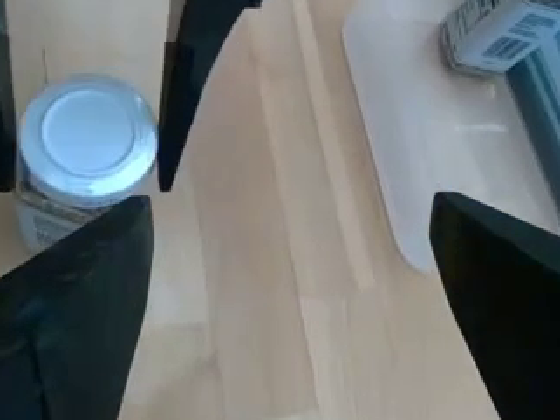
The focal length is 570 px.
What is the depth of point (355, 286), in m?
0.30
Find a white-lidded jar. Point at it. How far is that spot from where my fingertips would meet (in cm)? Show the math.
Where the fingertips would meet: pixel (289, 232), depth ≈ 10.9 cm
White-lidded jar: pixel (86, 131), depth ≈ 18.2 cm
Forward = object depth − fingertip depth = 18.2 − 10.9 = 7.3 cm
Right of the fingertips ≈ -5.8 cm
Down from the fingertips ≈ -2.0 cm
Total distance = √(forward² + right² + down²) = √(7.3² + (-5.8)² + (-2.0)²) = 9.5 cm
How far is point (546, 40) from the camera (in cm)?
35.2
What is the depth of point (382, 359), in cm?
29.1
